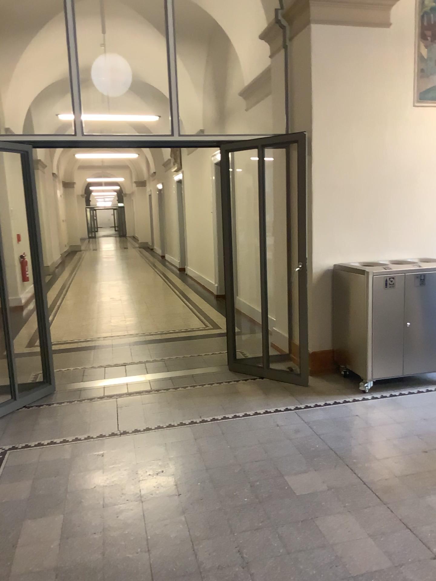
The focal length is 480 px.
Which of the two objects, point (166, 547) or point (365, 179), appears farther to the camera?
point (365, 179)

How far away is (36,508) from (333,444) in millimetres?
1785

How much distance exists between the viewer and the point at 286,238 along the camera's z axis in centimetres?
471

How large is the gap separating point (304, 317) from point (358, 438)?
143cm

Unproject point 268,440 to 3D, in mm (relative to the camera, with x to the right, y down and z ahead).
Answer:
(335, 1029, 3170)

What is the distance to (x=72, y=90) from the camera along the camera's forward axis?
4.09 m

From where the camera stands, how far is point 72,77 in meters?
4.04

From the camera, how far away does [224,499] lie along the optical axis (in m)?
2.55

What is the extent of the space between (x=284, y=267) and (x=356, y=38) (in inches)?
83.6

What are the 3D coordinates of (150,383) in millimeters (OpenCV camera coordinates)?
(-599, 888, 4297)

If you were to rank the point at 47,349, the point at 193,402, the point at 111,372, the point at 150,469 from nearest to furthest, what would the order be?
1. the point at 150,469
2. the point at 193,402
3. the point at 47,349
4. the point at 111,372

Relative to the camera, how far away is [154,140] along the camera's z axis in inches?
165

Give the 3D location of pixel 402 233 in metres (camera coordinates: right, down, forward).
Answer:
(1.71, -0.47, 4.45)

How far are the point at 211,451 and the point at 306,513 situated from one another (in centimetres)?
81

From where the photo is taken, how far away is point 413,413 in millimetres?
3465

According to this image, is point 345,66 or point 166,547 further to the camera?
point 345,66

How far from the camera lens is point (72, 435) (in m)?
3.34

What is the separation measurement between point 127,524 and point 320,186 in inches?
120

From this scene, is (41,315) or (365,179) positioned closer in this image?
(41,315)

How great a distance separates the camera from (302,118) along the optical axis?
4.27m

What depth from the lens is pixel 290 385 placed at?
162 inches

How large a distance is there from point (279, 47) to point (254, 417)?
3.45 metres

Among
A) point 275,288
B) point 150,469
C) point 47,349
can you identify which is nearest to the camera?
point 150,469
